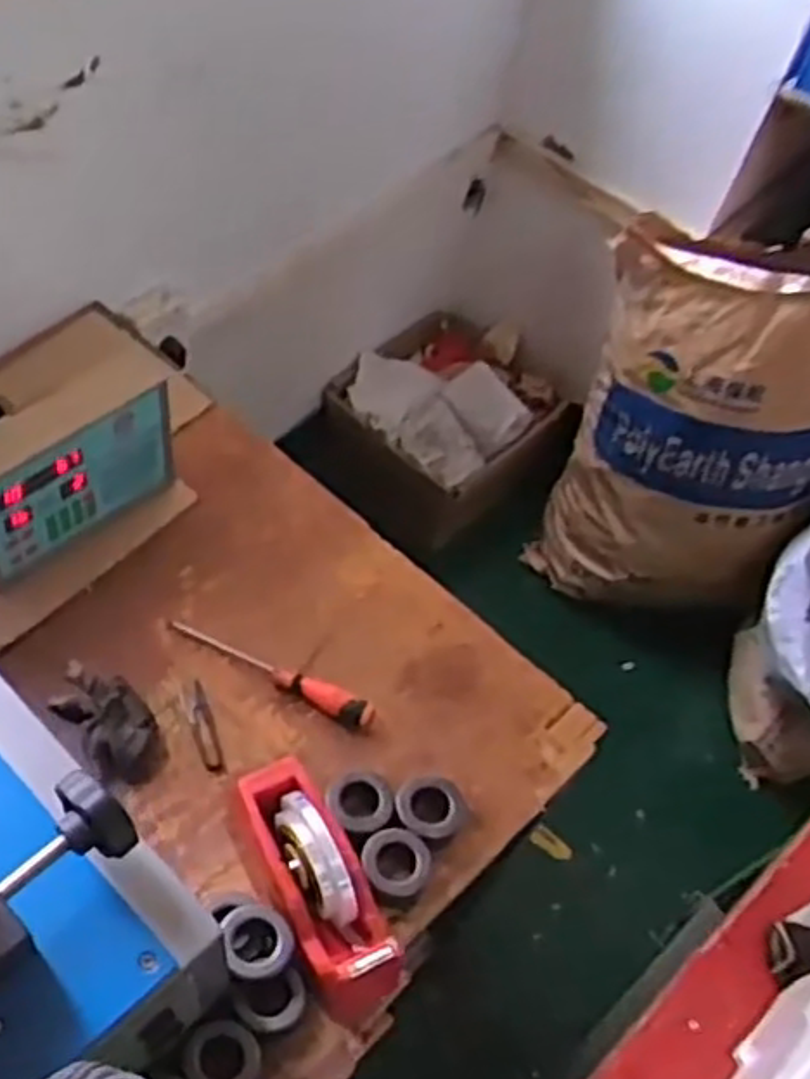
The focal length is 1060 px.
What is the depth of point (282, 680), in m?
1.02
